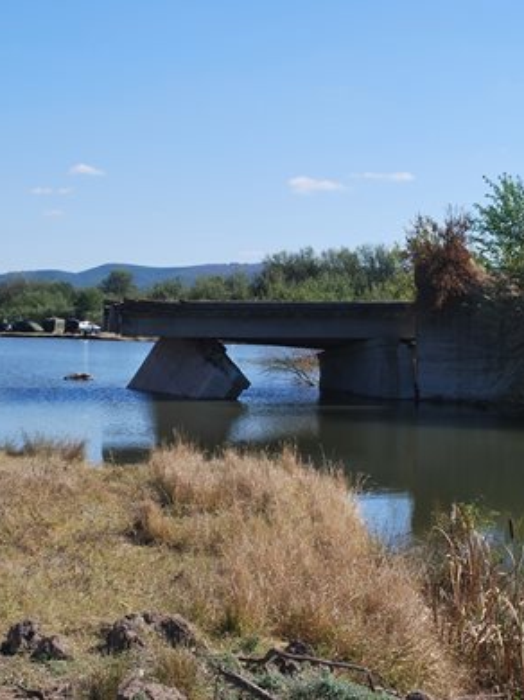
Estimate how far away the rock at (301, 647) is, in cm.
796.5
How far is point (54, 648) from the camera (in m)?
7.46
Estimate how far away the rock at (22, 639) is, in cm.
758.6
